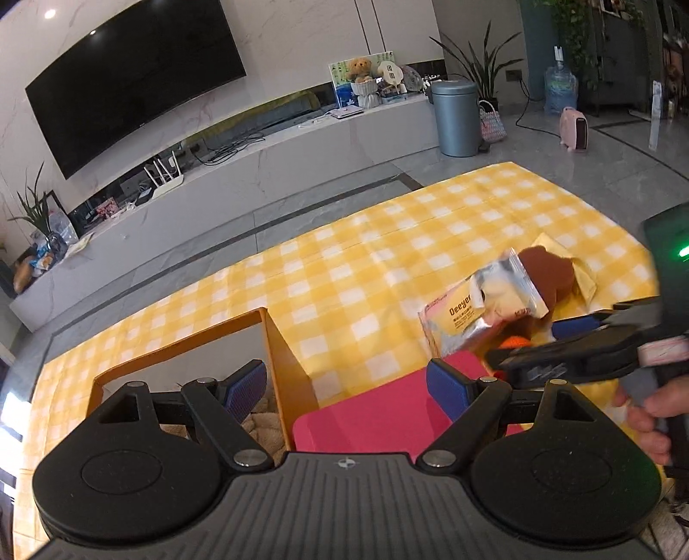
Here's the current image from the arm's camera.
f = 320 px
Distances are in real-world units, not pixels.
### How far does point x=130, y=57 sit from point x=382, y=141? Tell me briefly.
Roughly 1.46 m.

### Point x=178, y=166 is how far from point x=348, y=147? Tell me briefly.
Roughly 0.96 m in a straight line.

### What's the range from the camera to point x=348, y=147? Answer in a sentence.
That's 1.59 m.

